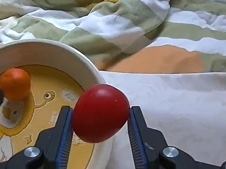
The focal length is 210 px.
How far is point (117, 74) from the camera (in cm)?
25.5
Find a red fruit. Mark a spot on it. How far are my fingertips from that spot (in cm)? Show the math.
Where the fingertips would meet: pixel (100, 117), depth: about 12.9 cm
Red fruit: pixel (100, 113), depth: about 10.3 cm
Forward = object depth - fingertip depth = 10.3 - 12.9 = -2.6 cm
Right of the fingertips: about 0.0 cm
Down from the fingertips: about -1.0 cm
Distance = sqrt(forward^2 + right^2 + down^2) = sqrt((-2.6)^2 + 0.0^2 + (-1.0)^2) = 2.8 cm
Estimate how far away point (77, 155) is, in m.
0.176
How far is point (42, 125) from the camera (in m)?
0.199
